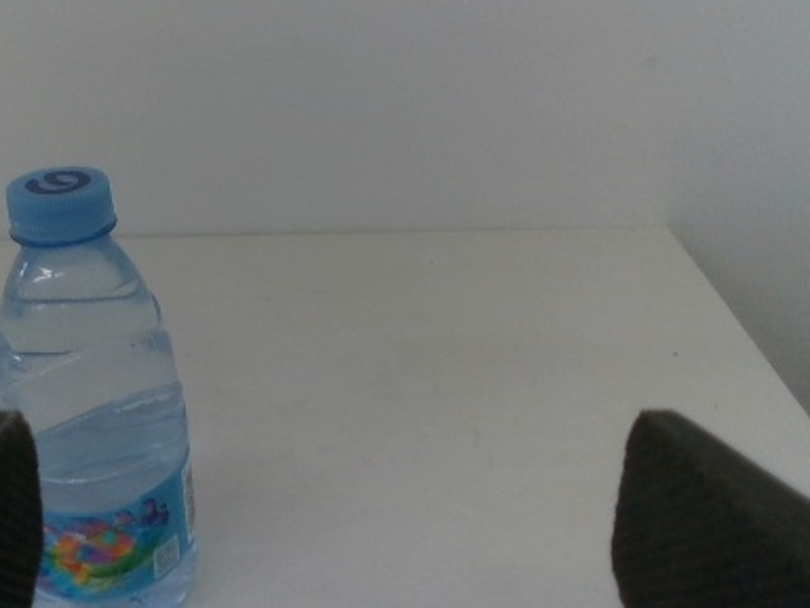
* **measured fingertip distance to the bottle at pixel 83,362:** 7.8 inches.
